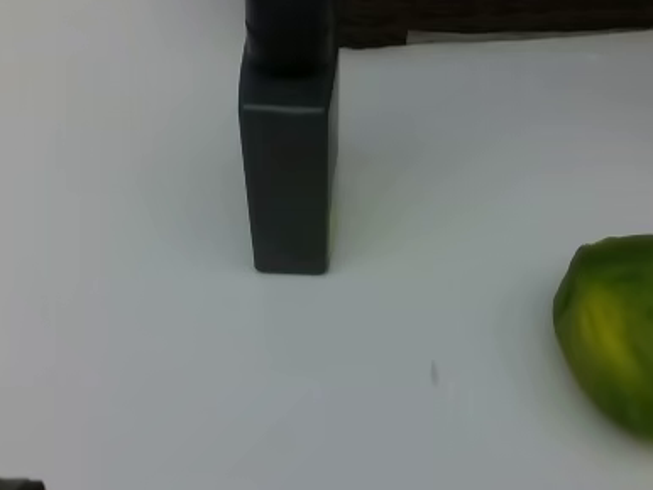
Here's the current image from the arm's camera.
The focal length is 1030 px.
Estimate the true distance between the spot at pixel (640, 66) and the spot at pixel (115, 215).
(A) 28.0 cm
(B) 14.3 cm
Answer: (A) 28.0 cm
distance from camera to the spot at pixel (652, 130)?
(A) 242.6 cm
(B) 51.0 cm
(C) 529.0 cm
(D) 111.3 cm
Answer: (B) 51.0 cm
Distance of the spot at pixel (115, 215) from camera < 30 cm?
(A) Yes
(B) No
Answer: (B) No
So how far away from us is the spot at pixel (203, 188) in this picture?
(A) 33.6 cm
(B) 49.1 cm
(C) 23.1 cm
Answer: (B) 49.1 cm
